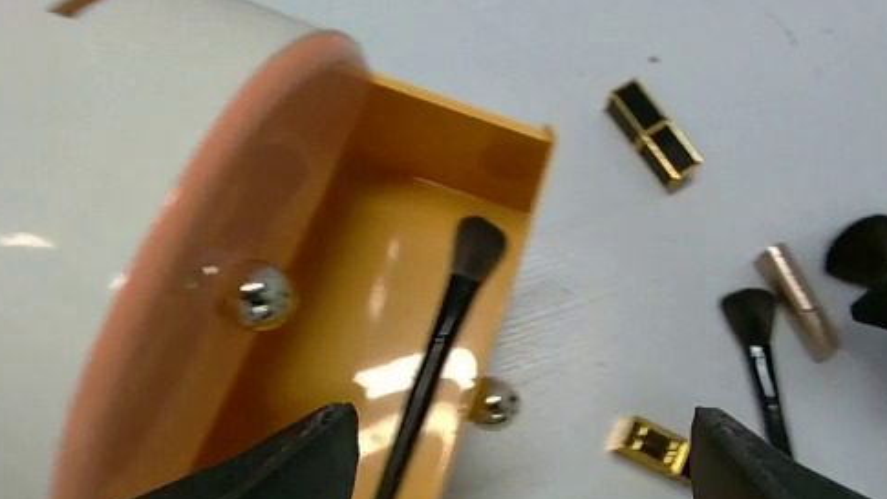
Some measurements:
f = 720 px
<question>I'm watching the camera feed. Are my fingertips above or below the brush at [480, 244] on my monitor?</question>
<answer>below</answer>
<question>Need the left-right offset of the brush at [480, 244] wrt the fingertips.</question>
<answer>27 mm to the left</answer>
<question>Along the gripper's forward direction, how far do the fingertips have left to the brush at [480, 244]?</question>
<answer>170 mm</answer>
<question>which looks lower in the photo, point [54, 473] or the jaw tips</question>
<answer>point [54, 473]</answer>
